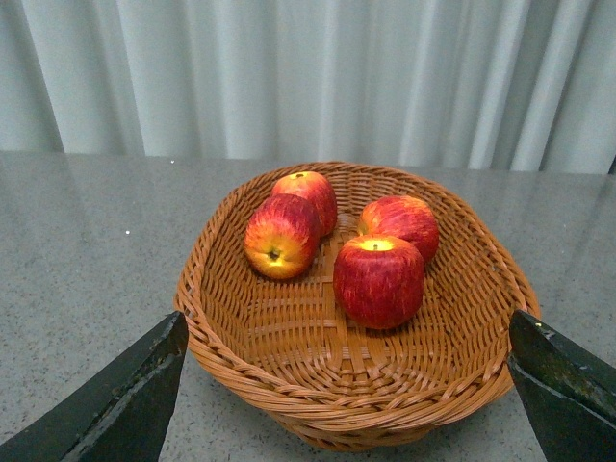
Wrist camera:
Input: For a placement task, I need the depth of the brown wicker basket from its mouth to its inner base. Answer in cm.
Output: 5.7
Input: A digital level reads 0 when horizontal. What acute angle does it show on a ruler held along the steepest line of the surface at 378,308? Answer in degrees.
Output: 86
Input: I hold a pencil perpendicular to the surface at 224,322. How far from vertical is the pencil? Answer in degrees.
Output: 62
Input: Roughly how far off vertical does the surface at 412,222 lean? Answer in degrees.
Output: 57
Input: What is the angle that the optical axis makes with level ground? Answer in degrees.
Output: 29
